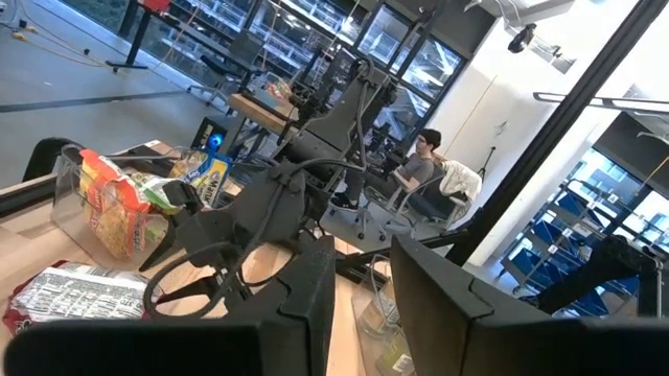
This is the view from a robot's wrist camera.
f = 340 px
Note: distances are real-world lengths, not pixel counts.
Going straight from the spot at pixel column 41, row 41 to the spot at pixel column 520, row 146 covers 540 cm.
In this image, the depth of the spot at pixel column 614, row 109 is roughly 330 cm.
From where the picture was taken, the spot at pixel column 253, row 49 is about 378 cm away.
The distance from the camera to the spot at pixel column 364, row 25 is 381 cm.
